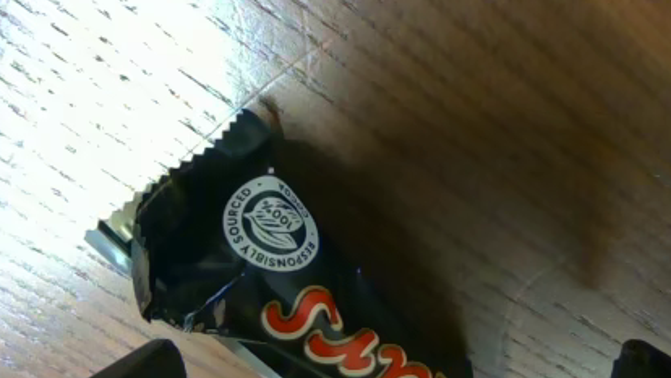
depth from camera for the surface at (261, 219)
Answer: Around 0.079 metres.
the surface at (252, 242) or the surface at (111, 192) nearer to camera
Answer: The surface at (252, 242).
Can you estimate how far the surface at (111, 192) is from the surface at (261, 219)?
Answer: Around 0.040 metres.
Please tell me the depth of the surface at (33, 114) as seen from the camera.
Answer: Around 0.099 metres.
